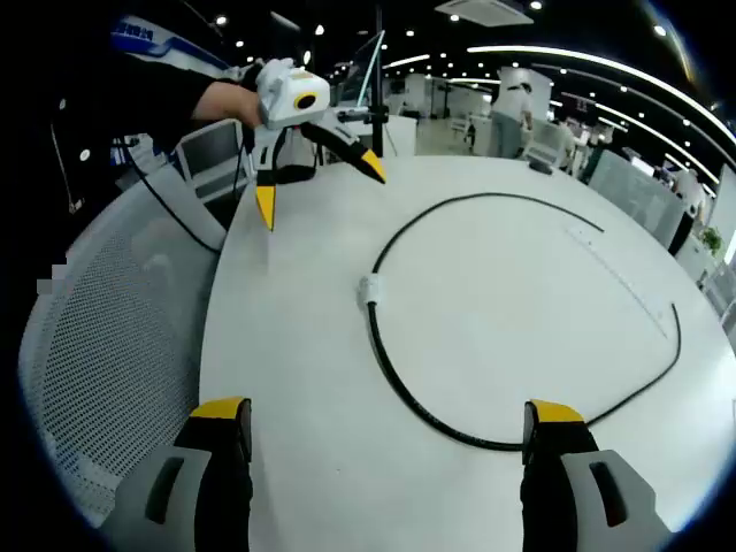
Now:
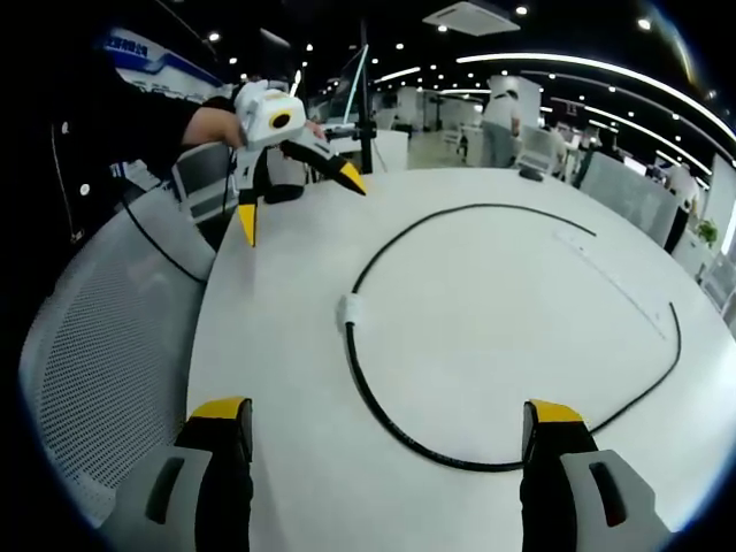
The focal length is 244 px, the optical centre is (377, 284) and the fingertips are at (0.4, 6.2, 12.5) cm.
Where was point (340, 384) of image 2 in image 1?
[360, 365]
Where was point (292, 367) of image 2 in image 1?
[314, 346]
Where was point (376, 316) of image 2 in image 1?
[396, 297]
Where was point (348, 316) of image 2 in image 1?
[370, 296]
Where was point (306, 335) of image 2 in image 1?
[327, 314]
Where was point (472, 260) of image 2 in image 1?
[486, 247]
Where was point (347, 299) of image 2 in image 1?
[369, 279]
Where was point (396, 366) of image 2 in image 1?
[416, 345]
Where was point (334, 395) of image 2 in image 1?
[352, 376]
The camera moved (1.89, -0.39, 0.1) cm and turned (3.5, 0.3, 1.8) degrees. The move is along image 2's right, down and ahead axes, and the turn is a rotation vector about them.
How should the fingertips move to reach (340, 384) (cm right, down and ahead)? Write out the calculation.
Match in image 1: (360, 365)
Lens distortion: too large to triangulate
Estimated depth ≈ 17.7 cm
Right of the camera ≈ -2.8 cm
Down from the camera ≈ 7.8 cm
Offset = (right, down, depth) − fingertips = (-2.8, 7.8, 17.7) − (0.4, 6.2, 12.5) = (-3.2, 1.6, 5.2) cm
Between the fingers? no
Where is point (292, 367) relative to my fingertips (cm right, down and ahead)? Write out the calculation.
Match in image 1: (314, 346)
Lens distortion: too large to triangulate
Estimated depth ≈ 18.9 cm
Right of the camera ≈ -7.2 cm
Down from the camera ≈ 7.0 cm
Offset = (right, down, depth) − fingertips = (-7.2, 7.0, 18.9) − (0.4, 6.2, 12.5) = (-7.6, 0.8, 6.4) cm
Between the fingers? no
